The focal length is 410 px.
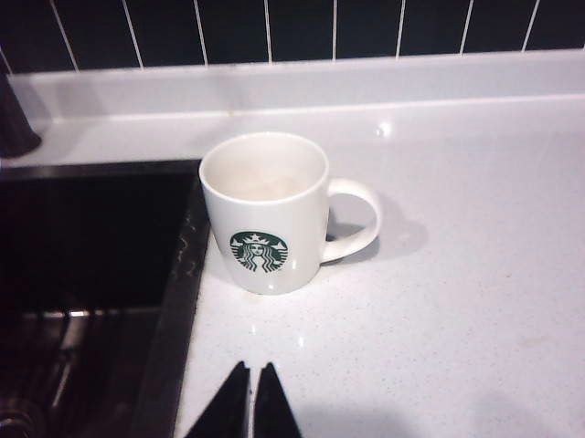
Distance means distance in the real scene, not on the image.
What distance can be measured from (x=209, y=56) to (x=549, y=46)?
41.5 cm

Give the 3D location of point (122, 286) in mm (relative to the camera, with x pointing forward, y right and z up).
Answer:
(513, -216, -84)

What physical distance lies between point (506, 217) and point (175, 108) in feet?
1.31

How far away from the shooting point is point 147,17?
470mm

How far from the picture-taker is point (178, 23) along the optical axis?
477mm

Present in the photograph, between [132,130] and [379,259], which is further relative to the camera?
[132,130]

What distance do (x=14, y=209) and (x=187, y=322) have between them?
10.95 inches

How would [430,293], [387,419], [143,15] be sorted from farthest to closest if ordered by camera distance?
[143,15]
[430,293]
[387,419]

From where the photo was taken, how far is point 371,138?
1.577 feet

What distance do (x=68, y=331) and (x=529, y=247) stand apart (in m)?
0.51

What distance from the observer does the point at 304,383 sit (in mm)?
255

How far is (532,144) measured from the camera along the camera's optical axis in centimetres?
45.8

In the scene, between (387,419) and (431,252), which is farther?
(431,252)

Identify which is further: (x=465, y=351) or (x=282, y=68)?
(x=282, y=68)

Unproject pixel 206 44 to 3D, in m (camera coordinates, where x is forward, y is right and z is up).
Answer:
(0.492, -0.108, 0.205)

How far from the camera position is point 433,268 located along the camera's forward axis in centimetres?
32.2

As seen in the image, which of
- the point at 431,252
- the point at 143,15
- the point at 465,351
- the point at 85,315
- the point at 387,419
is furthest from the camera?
the point at 85,315

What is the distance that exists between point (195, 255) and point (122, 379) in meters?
0.23

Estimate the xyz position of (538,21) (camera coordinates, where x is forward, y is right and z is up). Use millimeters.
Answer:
(490, 284, 232)

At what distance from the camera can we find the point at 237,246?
10.90 inches

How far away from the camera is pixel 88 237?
1.521 ft

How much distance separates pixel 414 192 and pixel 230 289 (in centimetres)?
20.0

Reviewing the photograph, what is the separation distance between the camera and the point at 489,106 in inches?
20.85
